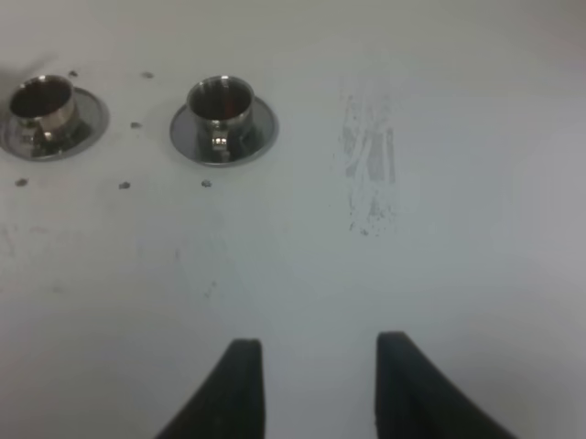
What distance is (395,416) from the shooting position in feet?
0.327

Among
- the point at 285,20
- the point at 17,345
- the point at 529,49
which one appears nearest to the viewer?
the point at 17,345

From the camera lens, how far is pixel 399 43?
23.01 inches

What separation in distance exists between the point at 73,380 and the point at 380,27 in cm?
46.2

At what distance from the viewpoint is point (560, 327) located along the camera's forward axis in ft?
1.249

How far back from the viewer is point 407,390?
0.298 ft

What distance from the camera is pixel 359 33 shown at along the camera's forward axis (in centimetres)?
59.8

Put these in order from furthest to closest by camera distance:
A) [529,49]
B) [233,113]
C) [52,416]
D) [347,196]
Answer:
[529,49] > [233,113] > [347,196] > [52,416]

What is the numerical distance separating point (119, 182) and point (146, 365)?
0.568 ft

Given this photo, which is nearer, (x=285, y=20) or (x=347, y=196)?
(x=347, y=196)

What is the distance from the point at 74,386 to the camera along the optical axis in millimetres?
364

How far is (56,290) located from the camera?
410mm

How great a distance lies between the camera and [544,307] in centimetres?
39.0

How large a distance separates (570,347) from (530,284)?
51 mm

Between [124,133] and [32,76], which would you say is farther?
[32,76]

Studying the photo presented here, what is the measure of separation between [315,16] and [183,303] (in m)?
0.378

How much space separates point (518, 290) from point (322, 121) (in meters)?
0.228

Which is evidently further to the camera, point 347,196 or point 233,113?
point 233,113

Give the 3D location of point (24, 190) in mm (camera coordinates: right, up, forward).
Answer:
(-225, 28, 471)

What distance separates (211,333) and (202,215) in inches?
4.21

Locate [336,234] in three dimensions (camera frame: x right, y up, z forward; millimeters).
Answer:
(36, -9, 434)

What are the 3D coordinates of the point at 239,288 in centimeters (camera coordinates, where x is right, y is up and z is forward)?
(-3.8, -4.8, 40.6)

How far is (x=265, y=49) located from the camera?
1.920 ft
